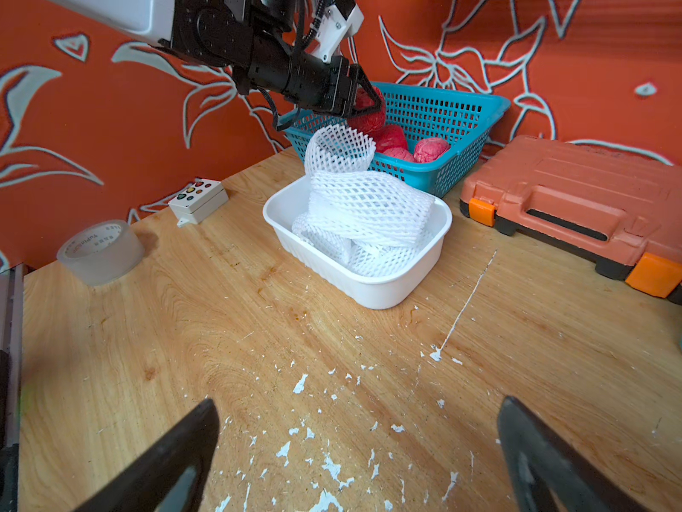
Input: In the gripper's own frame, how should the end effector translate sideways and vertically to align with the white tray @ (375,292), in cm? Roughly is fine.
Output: 1 centimeter right; 9 centimeters down
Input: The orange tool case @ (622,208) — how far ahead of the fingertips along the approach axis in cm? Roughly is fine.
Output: about 25 centimeters
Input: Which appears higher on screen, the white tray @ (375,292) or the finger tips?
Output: the white tray @ (375,292)
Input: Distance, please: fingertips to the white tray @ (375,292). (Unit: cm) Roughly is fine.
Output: about 21 centimeters
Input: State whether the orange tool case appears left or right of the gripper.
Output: right
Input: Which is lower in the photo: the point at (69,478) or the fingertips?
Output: the point at (69,478)
